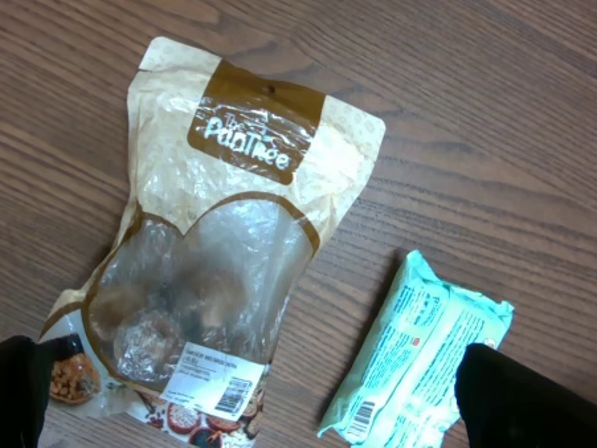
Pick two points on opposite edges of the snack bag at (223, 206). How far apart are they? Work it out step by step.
Physical size ≈ 20.8 cm
Endpoints: (146, 421), (268, 81)
Size in pixels = √((268 − 146)² + (421 − 81)²) = 361 px
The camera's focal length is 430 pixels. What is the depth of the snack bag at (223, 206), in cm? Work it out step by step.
Depth = focal length × physical size ÷ size in pixels = 430 × 20.8 ÷ 361 = 24.8 cm
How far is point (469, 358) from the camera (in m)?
0.09
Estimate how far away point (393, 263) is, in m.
0.28
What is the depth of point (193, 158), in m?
0.24
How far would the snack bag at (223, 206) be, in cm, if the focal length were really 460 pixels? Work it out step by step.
Depth = focal length × physical size ÷ size in pixels = 460 × 20.8 ÷ 361 = 26.5 cm
